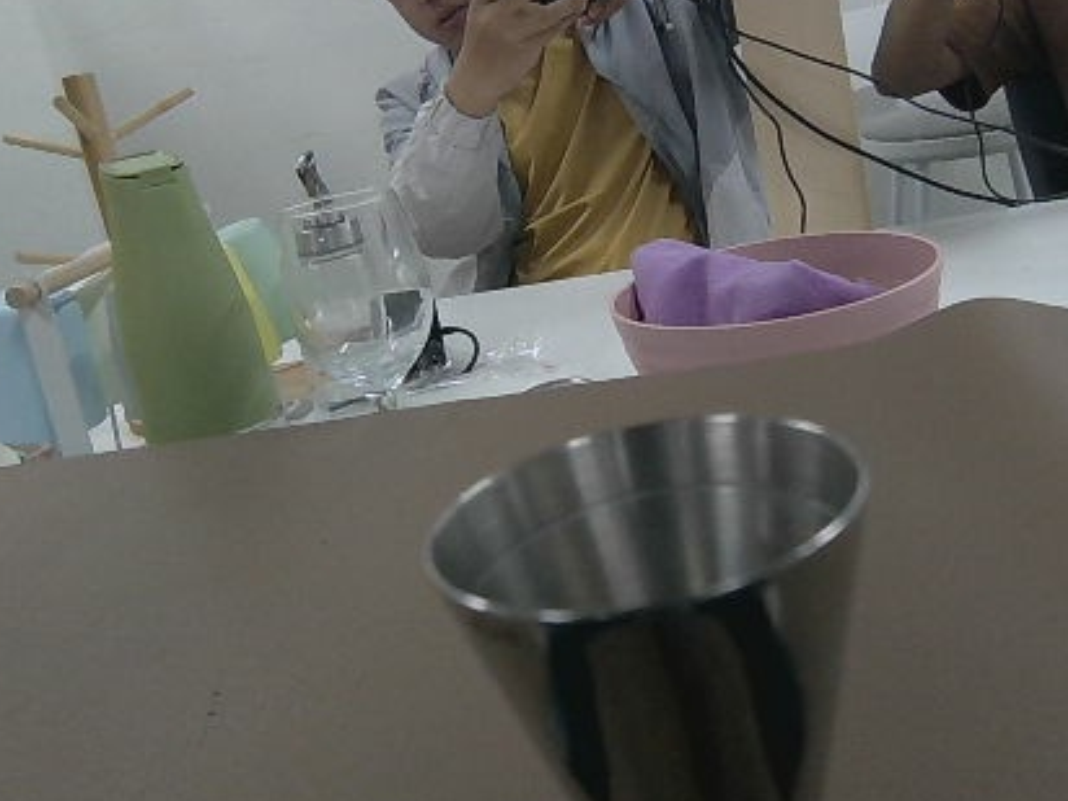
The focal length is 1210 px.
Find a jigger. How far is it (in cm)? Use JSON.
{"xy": [724, 540], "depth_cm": 15.0}
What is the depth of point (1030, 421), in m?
0.419
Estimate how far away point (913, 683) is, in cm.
28.5
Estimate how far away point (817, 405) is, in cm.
47.4
